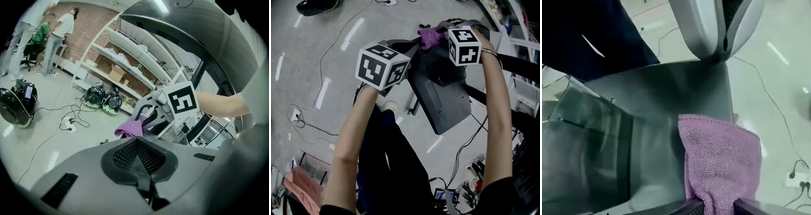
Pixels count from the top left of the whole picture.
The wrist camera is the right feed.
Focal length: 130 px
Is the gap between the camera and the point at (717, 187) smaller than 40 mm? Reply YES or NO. NO
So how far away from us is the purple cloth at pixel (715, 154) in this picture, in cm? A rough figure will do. 9 cm
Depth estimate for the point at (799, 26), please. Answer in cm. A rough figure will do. 91 cm
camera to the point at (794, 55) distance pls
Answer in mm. 785 mm
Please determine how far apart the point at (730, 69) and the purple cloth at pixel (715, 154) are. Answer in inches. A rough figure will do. 36 in
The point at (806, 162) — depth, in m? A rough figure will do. 0.47 m
